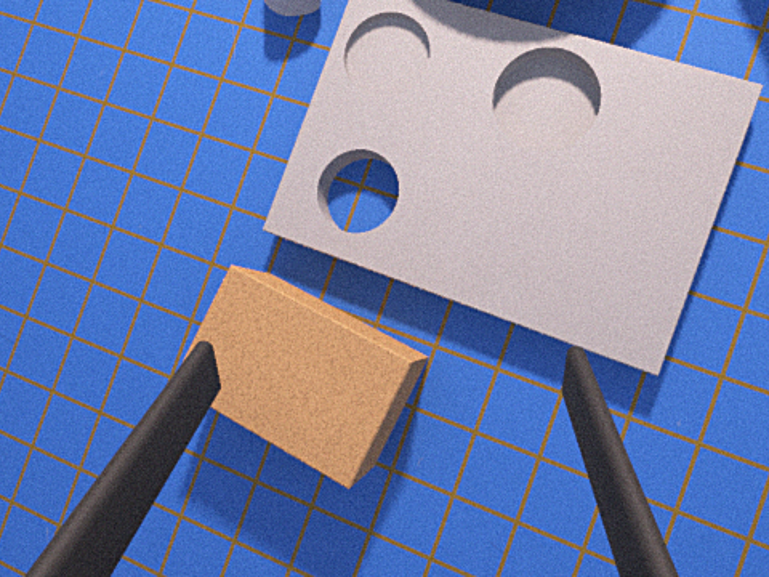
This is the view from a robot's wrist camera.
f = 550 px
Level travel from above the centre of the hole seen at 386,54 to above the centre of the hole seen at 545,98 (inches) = 3.2
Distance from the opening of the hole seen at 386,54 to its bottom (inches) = 0.2
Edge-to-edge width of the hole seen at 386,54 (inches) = 1.7
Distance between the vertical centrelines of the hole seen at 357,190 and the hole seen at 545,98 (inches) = 3.9
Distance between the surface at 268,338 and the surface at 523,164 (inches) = 5.5
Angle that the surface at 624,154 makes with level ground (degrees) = 0
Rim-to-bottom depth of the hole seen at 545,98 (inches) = 0.4
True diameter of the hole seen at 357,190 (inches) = 1.6
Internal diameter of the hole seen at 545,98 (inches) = 2.0
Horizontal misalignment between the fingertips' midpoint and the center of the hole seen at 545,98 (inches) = 4.8
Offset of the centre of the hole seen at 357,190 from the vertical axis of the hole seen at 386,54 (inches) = 2.7
